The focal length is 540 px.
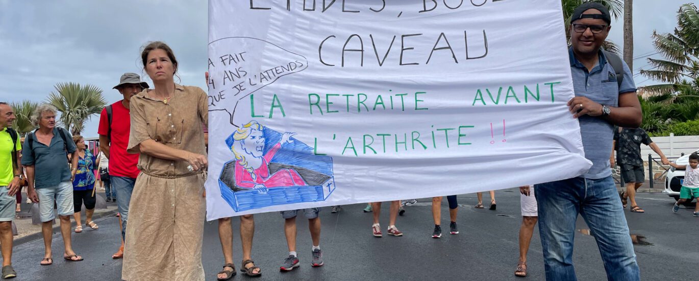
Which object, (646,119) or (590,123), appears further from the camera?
(646,119)

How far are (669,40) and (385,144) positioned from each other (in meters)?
34.7

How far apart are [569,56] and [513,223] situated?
5.85 meters

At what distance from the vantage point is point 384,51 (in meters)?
3.29

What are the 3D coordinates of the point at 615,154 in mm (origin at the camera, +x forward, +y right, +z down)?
(18906, 9323, 475)

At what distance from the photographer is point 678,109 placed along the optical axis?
2711cm

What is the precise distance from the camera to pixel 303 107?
10.6ft

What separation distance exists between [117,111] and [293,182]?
3016mm

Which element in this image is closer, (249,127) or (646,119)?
(249,127)

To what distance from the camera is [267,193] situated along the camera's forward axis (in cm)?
320

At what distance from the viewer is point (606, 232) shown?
295 centimetres

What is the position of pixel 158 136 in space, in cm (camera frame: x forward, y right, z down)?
(328, -116, -3)

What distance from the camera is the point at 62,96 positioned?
2423 centimetres

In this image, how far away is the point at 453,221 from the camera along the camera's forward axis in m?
7.54

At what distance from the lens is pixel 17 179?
5.75 m

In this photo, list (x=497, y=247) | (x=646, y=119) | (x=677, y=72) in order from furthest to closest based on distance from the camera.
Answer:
(x=677, y=72) → (x=646, y=119) → (x=497, y=247)

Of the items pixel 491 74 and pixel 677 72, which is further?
pixel 677 72

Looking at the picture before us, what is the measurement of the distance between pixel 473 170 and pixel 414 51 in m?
0.81

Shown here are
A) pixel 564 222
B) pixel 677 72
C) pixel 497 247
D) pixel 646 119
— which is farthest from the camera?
pixel 677 72

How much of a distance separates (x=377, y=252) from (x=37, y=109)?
4.28 m

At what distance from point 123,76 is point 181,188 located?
8.39 feet

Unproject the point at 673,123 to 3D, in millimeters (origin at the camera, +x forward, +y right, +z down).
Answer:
(26953, 16201, -855)

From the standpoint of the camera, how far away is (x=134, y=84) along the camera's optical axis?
17.7 ft
